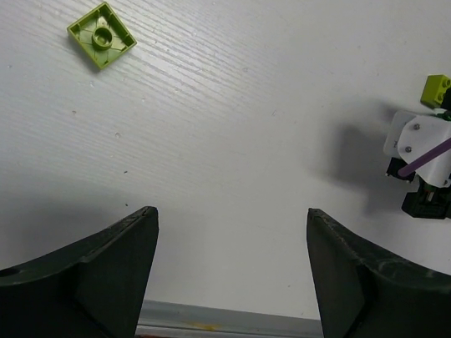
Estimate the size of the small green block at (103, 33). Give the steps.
True size: about 3.2 cm
Edges: (83, 49), (121, 21)
Apparent size = sqrt((121 - 83)^2 + (49 - 21)^2) = 47 px
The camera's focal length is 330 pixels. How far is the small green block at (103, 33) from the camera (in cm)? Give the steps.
Depth = focal length * true size / apparent size = 330 * 3.2 / 47 = 22.5 cm
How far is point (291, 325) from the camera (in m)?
0.382
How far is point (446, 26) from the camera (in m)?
0.394
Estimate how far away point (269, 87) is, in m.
0.305
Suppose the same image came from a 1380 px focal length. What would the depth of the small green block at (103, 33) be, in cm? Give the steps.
Depth = focal length * true size / apparent size = 1380 * 3.2 / 47 = 94.0 cm
